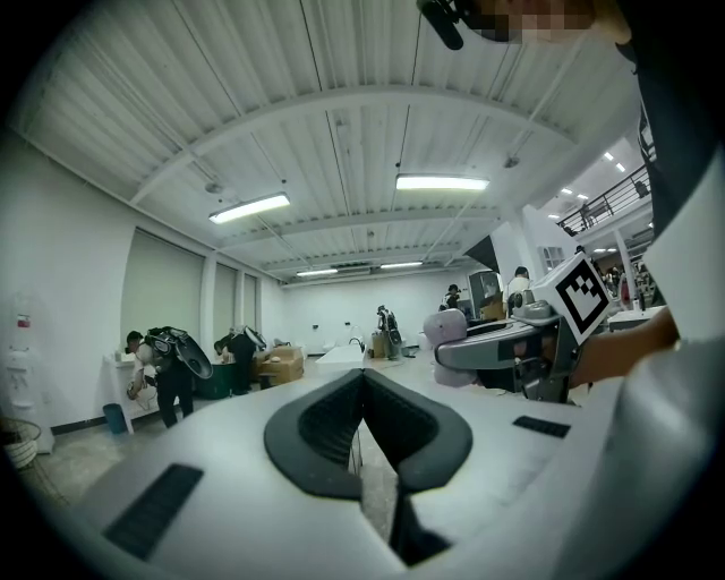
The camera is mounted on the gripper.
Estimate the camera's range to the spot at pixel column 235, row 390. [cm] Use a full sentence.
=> From the lens, the spot at pixel column 235, row 390 is about 230.1 centimetres away.
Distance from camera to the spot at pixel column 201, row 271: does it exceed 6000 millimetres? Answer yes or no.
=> No
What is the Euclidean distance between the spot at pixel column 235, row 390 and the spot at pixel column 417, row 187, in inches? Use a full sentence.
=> In the real scene, the spot at pixel column 235, row 390 and the spot at pixel column 417, row 187 are separated by 160.2 inches, point to point.
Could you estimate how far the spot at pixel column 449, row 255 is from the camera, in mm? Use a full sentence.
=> In camera coordinates, the spot at pixel column 449, row 255 has a depth of 4664 millimetres.
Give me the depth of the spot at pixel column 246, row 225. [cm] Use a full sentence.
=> Relative to the camera, the spot at pixel column 246, row 225 sits at a depth of 259.5 centimetres.
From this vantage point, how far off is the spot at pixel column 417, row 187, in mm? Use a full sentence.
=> Relative to the camera, the spot at pixel column 417, row 187 sits at a depth of 1719 millimetres.
